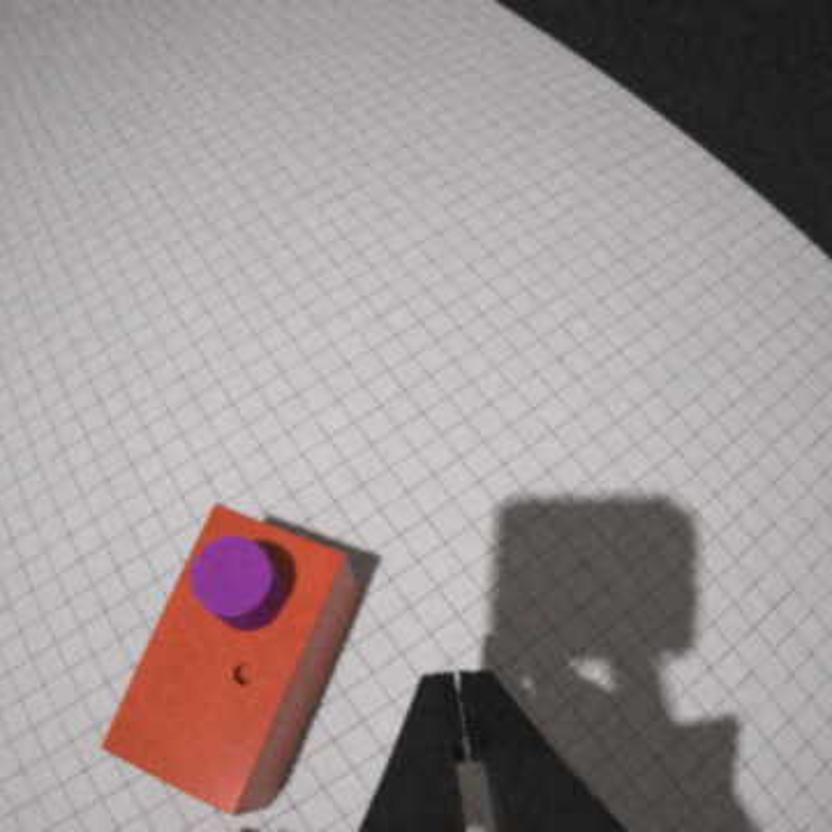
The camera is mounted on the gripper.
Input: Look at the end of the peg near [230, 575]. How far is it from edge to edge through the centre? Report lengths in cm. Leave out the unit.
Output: 2
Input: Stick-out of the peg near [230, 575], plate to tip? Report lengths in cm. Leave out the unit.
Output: 2
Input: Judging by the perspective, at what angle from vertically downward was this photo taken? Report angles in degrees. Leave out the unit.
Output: 28
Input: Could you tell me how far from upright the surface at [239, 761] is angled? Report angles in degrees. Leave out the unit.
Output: 89
